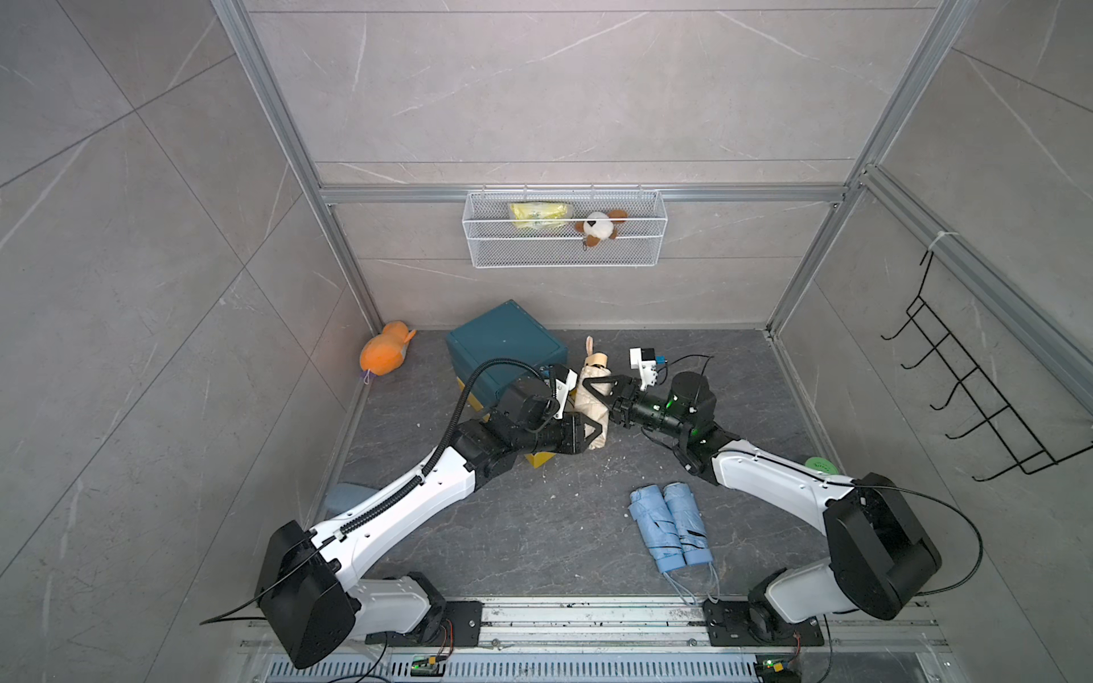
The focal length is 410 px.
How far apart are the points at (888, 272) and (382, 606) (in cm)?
109.8
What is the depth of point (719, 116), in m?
0.836
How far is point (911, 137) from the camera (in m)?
0.823
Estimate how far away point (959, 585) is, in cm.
44.8
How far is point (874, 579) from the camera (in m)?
0.431
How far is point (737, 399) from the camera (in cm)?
108.0
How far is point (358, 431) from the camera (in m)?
1.035
